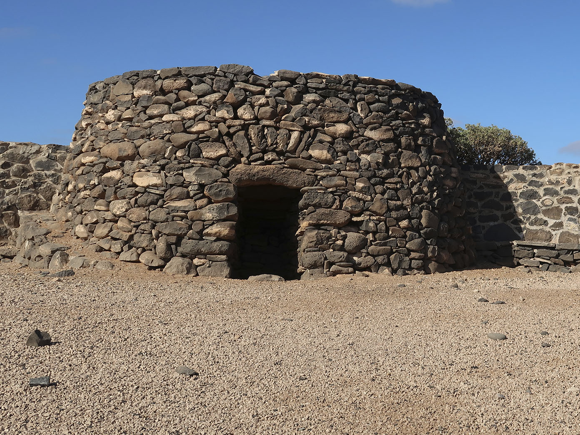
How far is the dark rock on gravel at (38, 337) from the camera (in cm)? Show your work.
Edges: (26, 341), (51, 341)
Real size ≈ 18.8 cm
Size in the image = 51 - 26 = 25 px
Focal length ≈ 630 px
Depth = focal length · real size / size in the image = 630 · 18.8 / 25 = 473.8 cm
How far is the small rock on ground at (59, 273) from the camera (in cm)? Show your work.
Edges: (48, 276), (74, 272)
Real size ≈ 31.4 cm
Size in the image = √((74 - 48)² + (276 - 272)²) = 26 px
Depth = focal length · real size / size in the image = 630 · 31.4 / 26 = 760.8 cm
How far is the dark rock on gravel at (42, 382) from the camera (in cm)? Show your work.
Edges: (30, 386), (56, 383)
Real size ≈ 16.4 cm
Size in the image = √((56 - 30)² + (386 - 383)²) = 26 px
Depth = focal length · real size / size in the image = 630 · 16.4 / 26 = 397.4 cm
